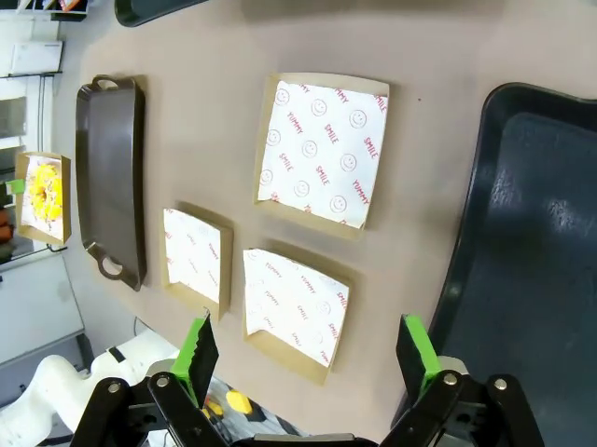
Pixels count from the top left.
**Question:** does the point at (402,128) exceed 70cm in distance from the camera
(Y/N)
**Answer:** N

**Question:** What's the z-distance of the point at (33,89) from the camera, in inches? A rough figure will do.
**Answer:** roughly 98in

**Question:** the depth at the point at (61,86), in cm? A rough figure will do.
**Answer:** roughly 258cm

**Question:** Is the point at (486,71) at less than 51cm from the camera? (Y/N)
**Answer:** Y

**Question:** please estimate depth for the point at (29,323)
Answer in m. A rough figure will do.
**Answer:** roughly 2.96m

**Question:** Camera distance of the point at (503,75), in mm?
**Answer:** roughly 228mm

